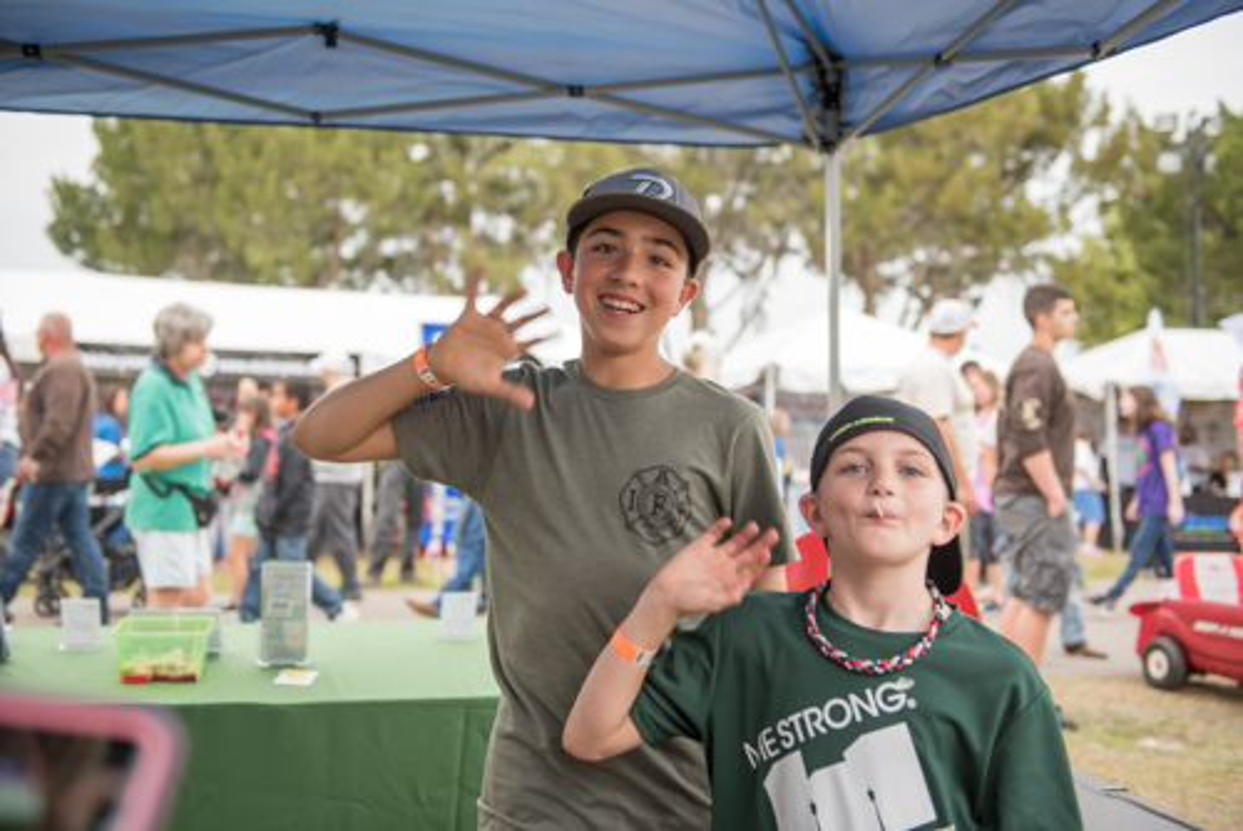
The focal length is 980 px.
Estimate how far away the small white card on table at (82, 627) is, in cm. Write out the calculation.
Edge pixels: (79, 598), (79, 650)
Actual size ≈ 16.0 cm
Size in pixels = 650 − 598 = 52 px
Distance from the camera = focal length × actual size / size in pixels = 980 × 16.0 / 52 = 301.5 cm
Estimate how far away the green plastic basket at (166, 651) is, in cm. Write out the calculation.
Edge pixels: (116, 629), (214, 629)
Actual size ≈ 26.5 cm
Size in pixels = 214 − 116 = 98 px
Distance from the camera = focal length × actual size / size in pixels = 980 × 26.5 / 98 = 265.0 cm
